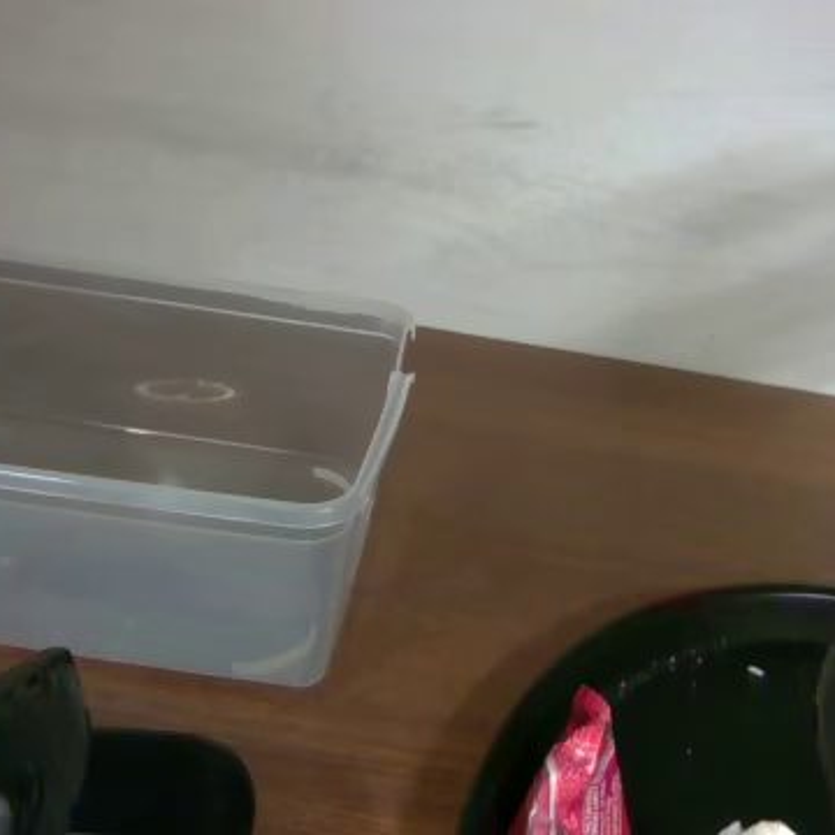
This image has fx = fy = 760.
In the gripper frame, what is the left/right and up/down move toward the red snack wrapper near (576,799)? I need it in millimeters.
Right 37 mm and down 135 mm.
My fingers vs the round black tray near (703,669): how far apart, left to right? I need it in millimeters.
Right 108 mm.
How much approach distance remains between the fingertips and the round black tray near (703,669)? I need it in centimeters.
Approximately 17.7 cm.
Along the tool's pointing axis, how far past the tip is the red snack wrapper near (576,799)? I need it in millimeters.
Approximately 86 mm.
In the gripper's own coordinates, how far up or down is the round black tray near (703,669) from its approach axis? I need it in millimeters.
Down 171 mm.
